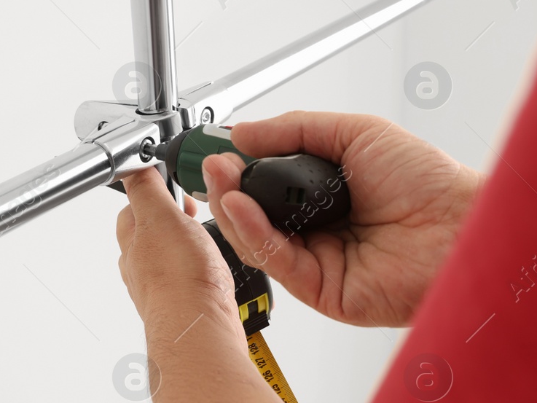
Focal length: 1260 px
If you measured from the camera, would the metal pipe at <371, 20> or the tape measure at <256, 319> be closer?
Answer:
Going with the tape measure.
Is the electric screwdriver nearer to the camera than the yellow measuring tape at <268, 356>, or the other way round?
Answer:
The electric screwdriver is nearer.
